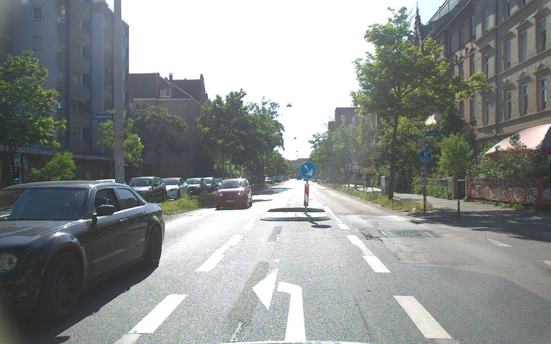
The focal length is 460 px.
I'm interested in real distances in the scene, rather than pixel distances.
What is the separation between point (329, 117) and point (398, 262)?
7193 centimetres

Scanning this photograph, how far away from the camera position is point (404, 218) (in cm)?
1666

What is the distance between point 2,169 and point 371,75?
30.3m

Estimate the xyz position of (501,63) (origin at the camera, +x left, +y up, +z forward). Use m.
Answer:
(-16.83, 7.63, 35.17)

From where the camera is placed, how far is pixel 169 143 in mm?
60626

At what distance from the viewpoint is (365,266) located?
25.1 feet

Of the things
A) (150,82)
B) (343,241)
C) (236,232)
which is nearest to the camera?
(343,241)

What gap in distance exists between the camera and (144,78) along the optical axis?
76785 millimetres

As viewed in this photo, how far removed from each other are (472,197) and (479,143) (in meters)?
15.7

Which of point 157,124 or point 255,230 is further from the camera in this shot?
point 157,124

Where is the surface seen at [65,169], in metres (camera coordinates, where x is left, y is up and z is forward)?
(14.32, -0.03, 30.85)

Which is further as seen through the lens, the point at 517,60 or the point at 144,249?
the point at 517,60

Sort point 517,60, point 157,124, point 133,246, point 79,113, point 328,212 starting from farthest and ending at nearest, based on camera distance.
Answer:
point 157,124 > point 79,113 > point 517,60 > point 328,212 > point 133,246

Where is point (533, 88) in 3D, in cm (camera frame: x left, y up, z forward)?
(-1667, 510, 3052)

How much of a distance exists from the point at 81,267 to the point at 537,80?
3186 centimetres

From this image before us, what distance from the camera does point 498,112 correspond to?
35.9 metres

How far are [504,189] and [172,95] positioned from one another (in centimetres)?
5970

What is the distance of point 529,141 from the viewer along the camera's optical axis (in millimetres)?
21555

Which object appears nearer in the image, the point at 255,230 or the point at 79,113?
the point at 255,230

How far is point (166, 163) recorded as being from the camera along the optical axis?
72.8 metres

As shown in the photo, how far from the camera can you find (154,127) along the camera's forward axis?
60.5 m

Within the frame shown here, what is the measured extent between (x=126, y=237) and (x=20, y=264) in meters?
1.82

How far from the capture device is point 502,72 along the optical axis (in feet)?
115
